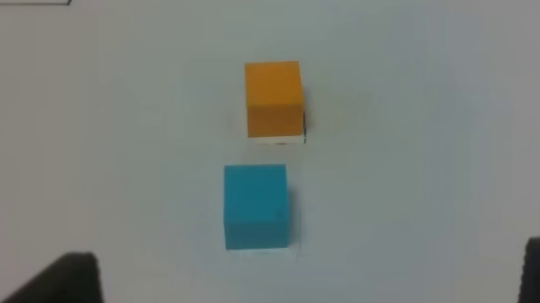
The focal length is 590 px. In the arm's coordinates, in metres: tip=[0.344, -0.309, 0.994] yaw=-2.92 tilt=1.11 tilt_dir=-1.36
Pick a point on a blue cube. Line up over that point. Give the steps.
Blue cube: at (256, 203)
Spot straight below the gripper: below the picture
Error right in the picture ≈ -0.008 m
Error up in the picture ≈ 0.146 m
Picture right, in the arm's axes = (cos(yaw), sin(yaw)) = (cos(-2.92), sin(-2.92)) = (-0.976, -0.220)
Picture up, in the arm's axes = (-sin(yaw), cos(yaw)) = (0.220, -0.976)
Move = error right × picture right + error up × picture up = -0.008 × (-0.976, -0.220) + 0.146 × (0.220, -0.976) = (0.040, -0.141) m
Target = tip + move = (0.344, -0.309) + (0.040, -0.141) = (0.384, -0.450) m
Distance to move = √(0.040² + (-0.141)²) = 0.147 m
Lined up already (within 0.02 m)? 0.147 ≥ 0.02, so no
